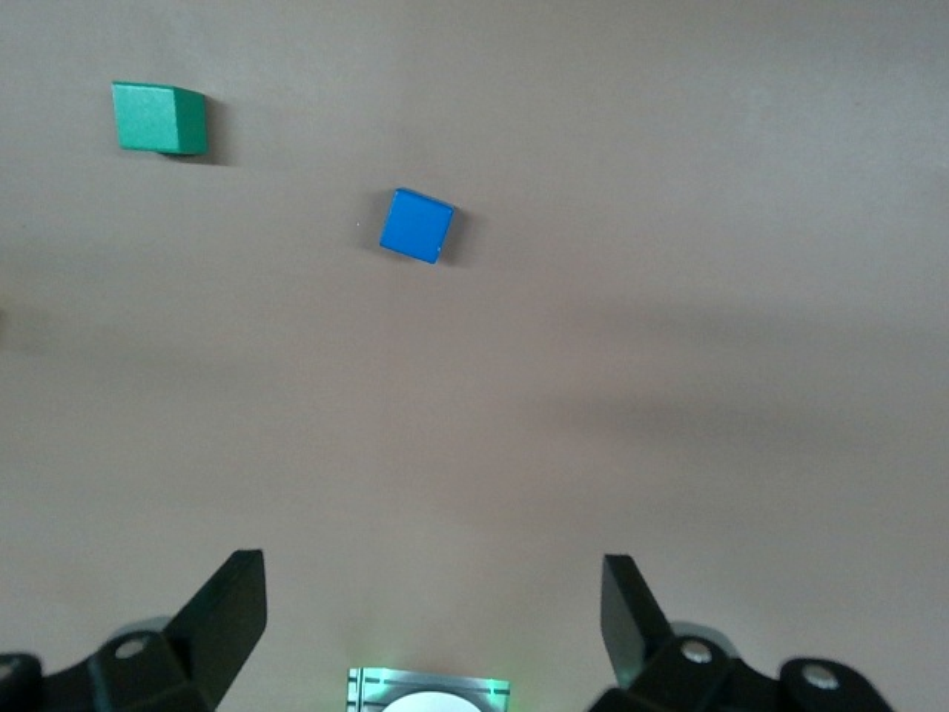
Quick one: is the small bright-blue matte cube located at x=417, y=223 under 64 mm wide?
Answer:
yes
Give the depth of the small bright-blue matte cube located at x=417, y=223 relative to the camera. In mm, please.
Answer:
474 mm
